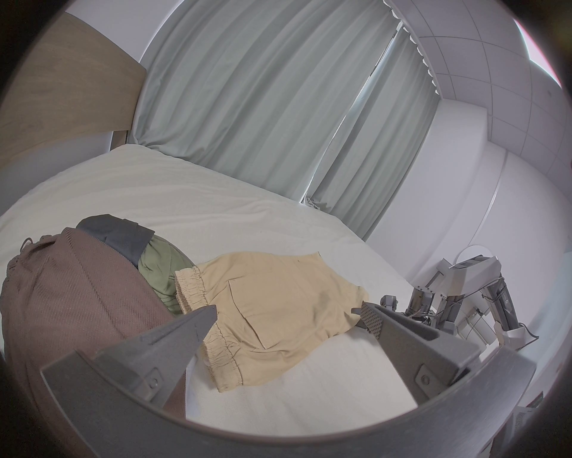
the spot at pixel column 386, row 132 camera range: 1.30 m
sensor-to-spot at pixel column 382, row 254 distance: 1.93 m
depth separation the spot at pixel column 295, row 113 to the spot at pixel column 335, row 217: 0.73 m
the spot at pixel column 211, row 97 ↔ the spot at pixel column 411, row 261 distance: 2.58 m
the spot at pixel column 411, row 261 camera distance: 1.62 m
